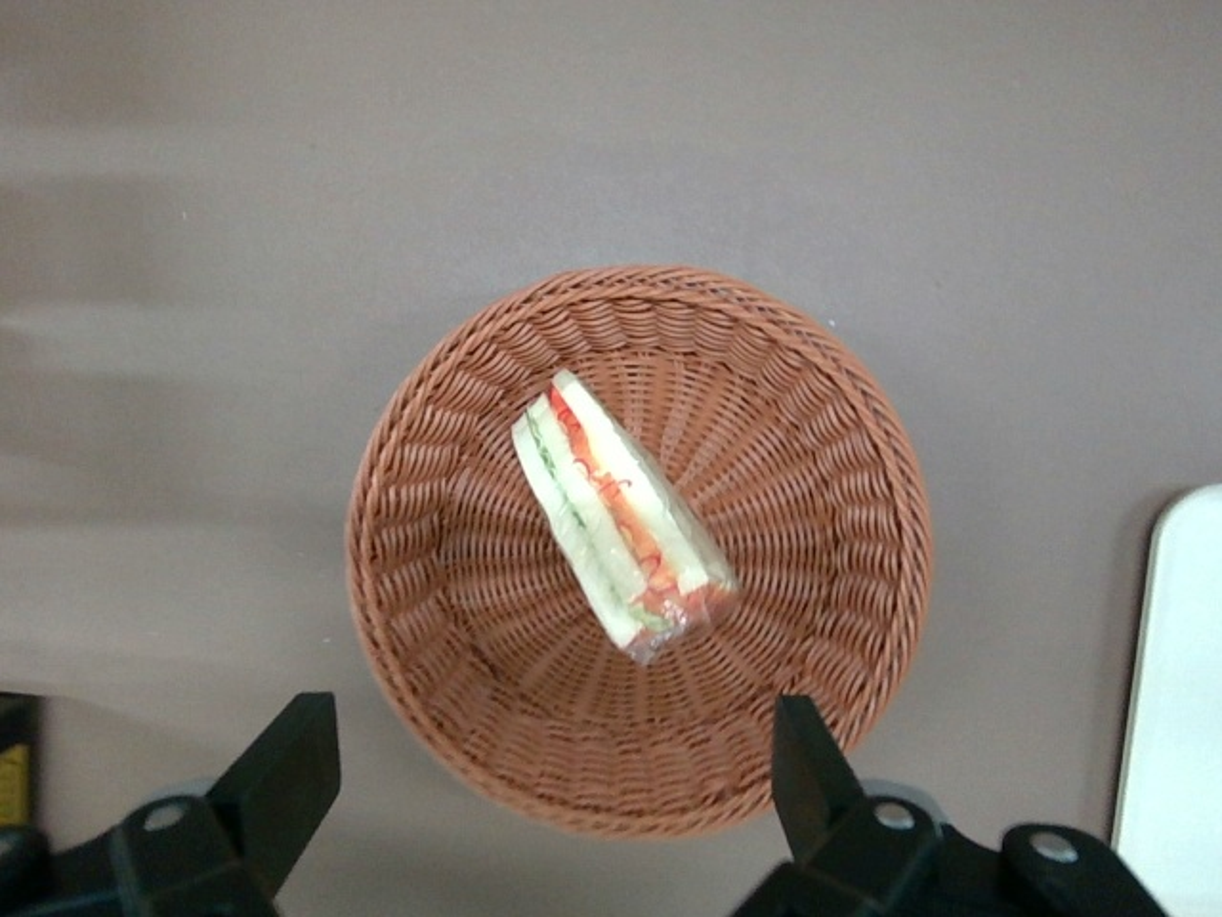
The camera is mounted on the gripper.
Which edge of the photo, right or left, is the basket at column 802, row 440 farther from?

Left

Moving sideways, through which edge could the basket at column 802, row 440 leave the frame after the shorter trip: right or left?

Right

